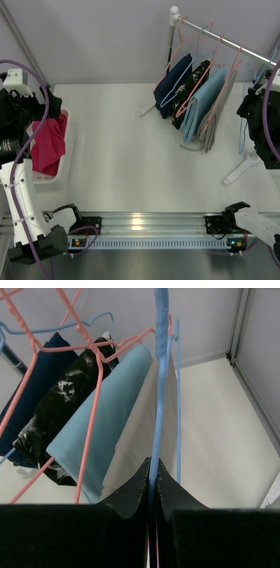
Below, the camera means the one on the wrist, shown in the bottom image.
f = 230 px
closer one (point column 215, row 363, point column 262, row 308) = point column 262, row 308
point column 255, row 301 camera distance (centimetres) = 52
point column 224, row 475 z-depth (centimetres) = 51
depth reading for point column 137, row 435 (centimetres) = 32
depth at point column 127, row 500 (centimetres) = 8
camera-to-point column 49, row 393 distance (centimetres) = 36
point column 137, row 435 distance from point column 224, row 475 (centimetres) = 29
